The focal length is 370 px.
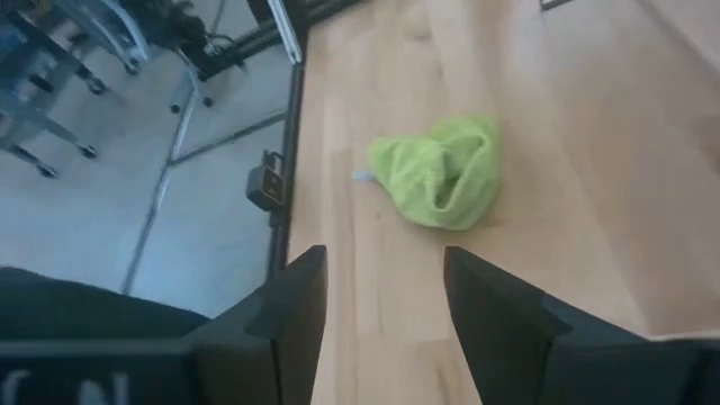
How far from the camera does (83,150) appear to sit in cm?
327.5

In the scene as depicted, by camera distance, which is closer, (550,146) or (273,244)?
(550,146)

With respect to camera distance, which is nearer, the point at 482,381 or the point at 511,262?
the point at 482,381

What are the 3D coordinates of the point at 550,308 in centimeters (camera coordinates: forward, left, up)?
(6.8, -3.6, -2.0)

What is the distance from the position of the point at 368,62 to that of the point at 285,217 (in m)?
0.302

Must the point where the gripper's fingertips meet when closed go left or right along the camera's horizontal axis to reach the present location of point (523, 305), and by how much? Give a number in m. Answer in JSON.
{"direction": "right", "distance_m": 0.021}

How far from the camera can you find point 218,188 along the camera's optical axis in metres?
2.130

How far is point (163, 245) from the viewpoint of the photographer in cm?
209.1

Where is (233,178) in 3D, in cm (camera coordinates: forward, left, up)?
(211.8, 72.5, 13.7)

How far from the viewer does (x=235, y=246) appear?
1809 mm

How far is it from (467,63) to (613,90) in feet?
0.604

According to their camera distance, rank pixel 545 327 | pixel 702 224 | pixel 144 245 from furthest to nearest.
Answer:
pixel 144 245, pixel 702 224, pixel 545 327

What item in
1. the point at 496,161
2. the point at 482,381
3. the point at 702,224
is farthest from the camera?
the point at 496,161

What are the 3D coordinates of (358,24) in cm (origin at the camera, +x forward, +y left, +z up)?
(69.4, 0.1, 33.8)

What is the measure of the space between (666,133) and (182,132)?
2.887m

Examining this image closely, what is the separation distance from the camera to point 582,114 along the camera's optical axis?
381 millimetres

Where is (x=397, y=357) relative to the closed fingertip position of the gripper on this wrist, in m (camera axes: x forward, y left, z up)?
(0.230, -0.025, -0.125)

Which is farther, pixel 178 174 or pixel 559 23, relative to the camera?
pixel 178 174

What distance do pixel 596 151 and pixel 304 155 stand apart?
1.236 feet

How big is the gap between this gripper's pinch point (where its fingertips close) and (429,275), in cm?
27.0

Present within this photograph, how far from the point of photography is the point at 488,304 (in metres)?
0.083

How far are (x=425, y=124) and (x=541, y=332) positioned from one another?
0.435m

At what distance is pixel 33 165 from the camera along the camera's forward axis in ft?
12.524

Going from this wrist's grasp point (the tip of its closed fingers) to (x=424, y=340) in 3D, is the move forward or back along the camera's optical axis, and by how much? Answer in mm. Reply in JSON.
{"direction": "forward", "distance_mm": 226}

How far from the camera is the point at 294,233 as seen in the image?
0.486 meters

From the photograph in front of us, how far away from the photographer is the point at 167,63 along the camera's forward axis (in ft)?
11.751

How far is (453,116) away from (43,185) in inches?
170.82
